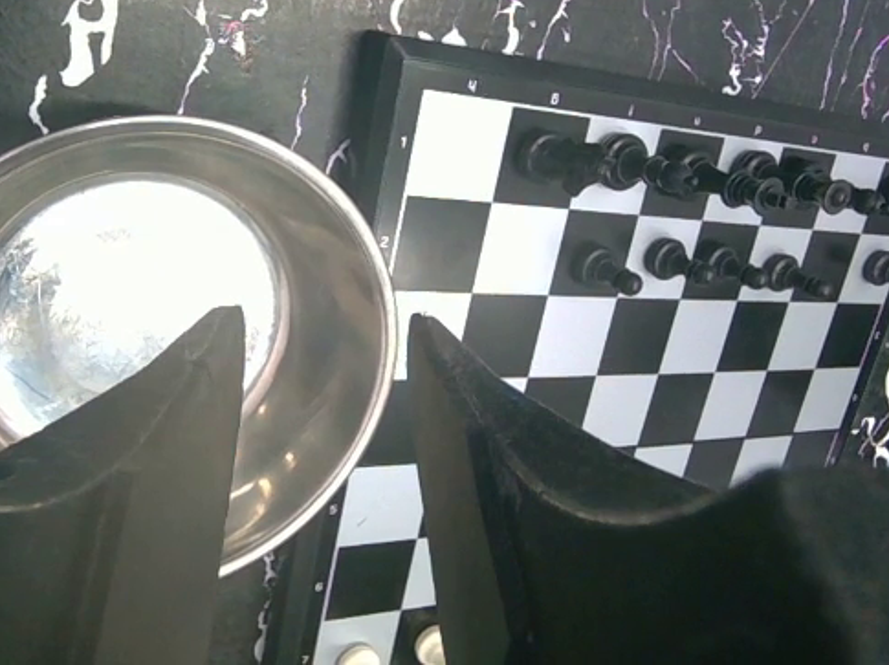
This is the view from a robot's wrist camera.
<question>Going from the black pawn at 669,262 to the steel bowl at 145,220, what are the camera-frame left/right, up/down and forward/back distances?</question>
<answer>17.8cm to the left / 1.4cm up / 6.0cm back</answer>
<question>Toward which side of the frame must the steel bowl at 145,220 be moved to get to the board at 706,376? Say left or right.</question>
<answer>right</answer>
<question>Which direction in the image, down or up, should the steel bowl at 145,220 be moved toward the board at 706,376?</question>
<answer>down</answer>
